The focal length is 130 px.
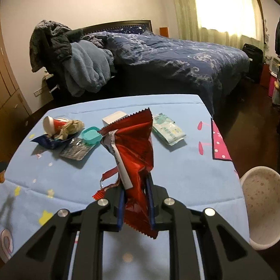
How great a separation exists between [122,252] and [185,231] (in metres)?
0.124

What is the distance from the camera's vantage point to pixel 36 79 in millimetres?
1407

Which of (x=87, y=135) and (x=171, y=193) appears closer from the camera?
(x=171, y=193)

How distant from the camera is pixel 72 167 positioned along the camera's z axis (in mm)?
225

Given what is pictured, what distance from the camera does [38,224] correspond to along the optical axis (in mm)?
138

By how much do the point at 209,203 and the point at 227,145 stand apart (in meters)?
0.846

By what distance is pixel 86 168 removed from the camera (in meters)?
0.220

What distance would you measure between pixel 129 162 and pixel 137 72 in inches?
28.69

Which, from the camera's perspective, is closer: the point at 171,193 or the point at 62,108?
the point at 171,193

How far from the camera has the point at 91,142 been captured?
249mm

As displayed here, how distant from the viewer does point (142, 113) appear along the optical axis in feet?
0.315

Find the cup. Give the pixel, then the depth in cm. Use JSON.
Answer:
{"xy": [52, 125], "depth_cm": 26.4}

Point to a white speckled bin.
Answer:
(265,205)

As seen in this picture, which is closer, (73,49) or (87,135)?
(87,135)

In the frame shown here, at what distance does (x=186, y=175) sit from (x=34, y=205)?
27.7 centimetres

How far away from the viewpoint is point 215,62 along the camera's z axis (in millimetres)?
481

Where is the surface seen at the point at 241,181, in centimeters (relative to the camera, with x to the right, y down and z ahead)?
(23.8, 9.4, 22.9)

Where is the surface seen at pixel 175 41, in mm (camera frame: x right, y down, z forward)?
(568, -1567, 1605)

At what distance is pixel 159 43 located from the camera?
2.670ft
